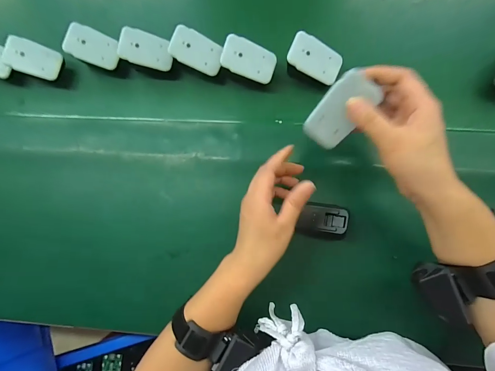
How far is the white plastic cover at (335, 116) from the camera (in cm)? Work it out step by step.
Edge pixels: (311, 139), (370, 79)
True size ≈ 8.3 cm
Size in pixels = sqrt((370 - 311)^2 + (139 - 79)^2) = 84 px
Focal length ≈ 270 px
Distance from the camera = focal length * true size / size in pixels = 270 * 8.3 / 84 = 26.7 cm
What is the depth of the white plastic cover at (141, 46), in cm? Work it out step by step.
Edge pixels: (117, 44), (172, 58)
True size ≈ 7.7 cm
Size in pixels = sqrt((172 - 117)^2 + (58 - 44)^2) = 57 px
Distance from the camera = focal length * true size / size in pixels = 270 * 7.7 / 57 = 36.5 cm
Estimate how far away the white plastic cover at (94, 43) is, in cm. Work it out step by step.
Edge pixels: (64, 36), (119, 59)
True size ≈ 8.1 cm
Size in pixels = sqrt((119 - 64)^2 + (59 - 36)^2) = 60 px
Distance from the camera = focal length * true size / size in pixels = 270 * 8.1 / 60 = 36.5 cm
